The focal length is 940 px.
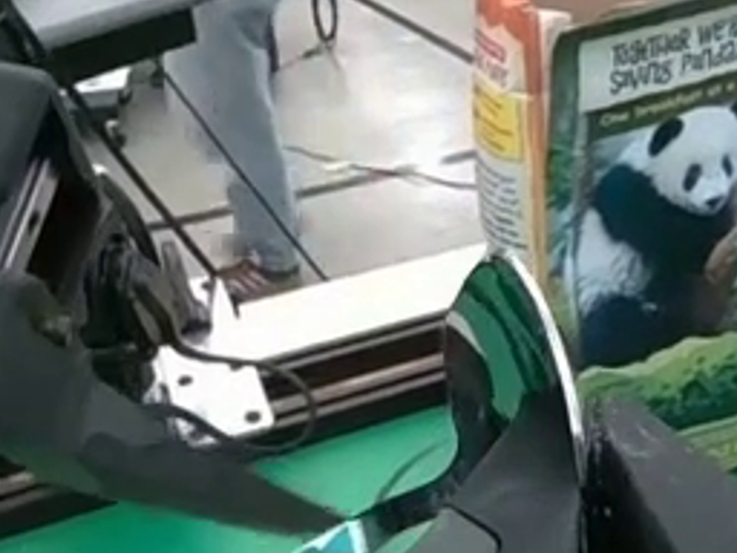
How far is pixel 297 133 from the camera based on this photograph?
3427 millimetres

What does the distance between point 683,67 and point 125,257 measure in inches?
11.02

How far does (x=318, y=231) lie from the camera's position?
268.9 centimetres

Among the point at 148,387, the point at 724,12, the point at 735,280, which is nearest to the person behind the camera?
the point at 724,12

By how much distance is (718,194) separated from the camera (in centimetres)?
38.9

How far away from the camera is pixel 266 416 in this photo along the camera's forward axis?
1.774 feet

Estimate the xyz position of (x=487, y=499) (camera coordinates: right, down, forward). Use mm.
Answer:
(10, 18, 76)

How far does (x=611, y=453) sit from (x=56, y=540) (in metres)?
0.475

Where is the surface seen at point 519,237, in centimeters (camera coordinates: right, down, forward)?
(6.5, -1.6, 38.8)

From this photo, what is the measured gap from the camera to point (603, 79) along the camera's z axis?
0.342m

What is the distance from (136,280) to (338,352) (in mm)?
150

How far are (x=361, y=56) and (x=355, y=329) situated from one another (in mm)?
3715

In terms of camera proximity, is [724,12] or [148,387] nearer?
[724,12]

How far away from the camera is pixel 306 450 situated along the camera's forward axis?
544mm

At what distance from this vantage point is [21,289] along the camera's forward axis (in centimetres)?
19.2

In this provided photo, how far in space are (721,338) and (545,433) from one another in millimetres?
368

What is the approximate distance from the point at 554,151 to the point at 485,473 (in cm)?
29.2

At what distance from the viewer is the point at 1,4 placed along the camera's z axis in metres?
0.410

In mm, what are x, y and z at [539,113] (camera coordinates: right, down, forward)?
(66, -62, 349)

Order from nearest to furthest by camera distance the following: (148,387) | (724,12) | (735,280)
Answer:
1. (724,12)
2. (735,280)
3. (148,387)

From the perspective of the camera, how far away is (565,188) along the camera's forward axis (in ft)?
1.210

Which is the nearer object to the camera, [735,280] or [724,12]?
[724,12]
